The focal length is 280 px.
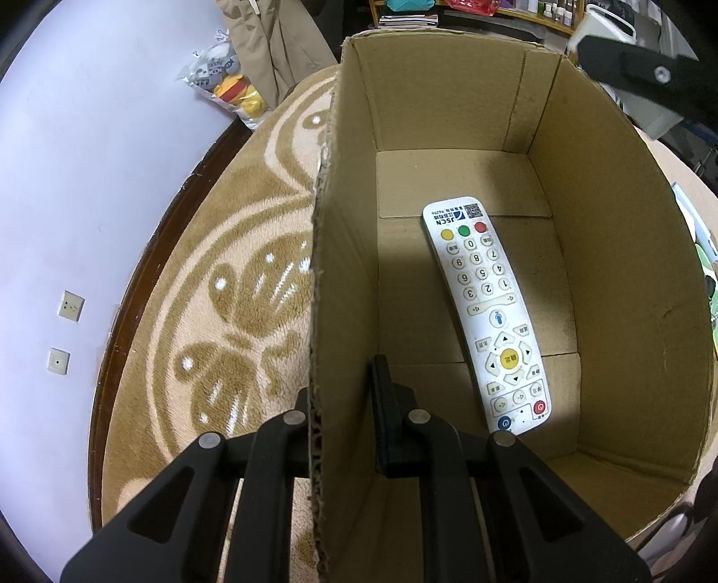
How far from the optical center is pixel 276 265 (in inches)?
8.44

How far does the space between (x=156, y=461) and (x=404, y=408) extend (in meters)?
0.255

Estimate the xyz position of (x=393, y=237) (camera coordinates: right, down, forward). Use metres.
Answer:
(0.025, -0.037, 0.179)

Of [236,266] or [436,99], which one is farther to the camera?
[236,266]

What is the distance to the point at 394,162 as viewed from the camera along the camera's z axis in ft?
0.650

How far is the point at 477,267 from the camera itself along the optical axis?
148 mm

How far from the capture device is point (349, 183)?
9.5cm

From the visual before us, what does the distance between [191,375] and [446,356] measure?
199mm

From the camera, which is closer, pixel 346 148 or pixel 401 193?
pixel 346 148

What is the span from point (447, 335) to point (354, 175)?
0.335ft

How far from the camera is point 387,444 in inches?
2.71

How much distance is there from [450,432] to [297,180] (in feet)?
0.798

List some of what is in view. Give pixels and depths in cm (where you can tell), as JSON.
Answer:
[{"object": "white remote control", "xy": [489, 314], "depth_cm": 14.0}, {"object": "open cardboard box", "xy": [606, 251]}]

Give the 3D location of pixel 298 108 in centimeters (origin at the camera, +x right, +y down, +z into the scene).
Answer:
(-7.6, -24.8, 30.6)

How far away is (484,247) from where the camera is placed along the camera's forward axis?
0.150 m

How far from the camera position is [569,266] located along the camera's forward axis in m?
0.147

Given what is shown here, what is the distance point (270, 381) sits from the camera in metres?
0.180

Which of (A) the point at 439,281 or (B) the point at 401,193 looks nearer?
(A) the point at 439,281
